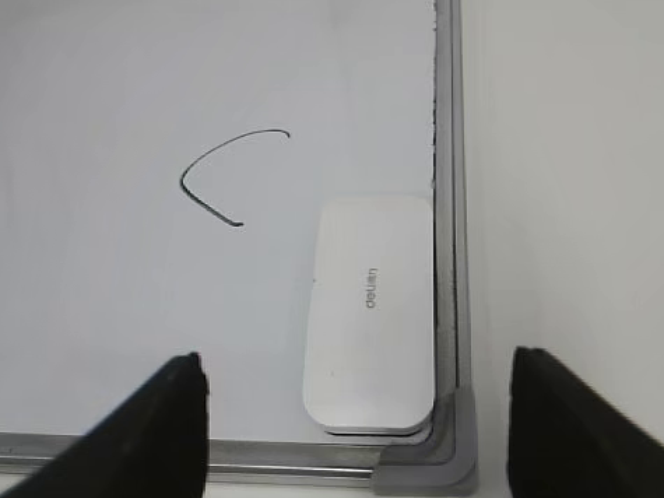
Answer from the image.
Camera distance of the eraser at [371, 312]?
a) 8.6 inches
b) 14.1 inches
b
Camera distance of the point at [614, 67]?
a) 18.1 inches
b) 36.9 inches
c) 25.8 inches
a
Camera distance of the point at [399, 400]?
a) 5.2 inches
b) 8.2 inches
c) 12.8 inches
c
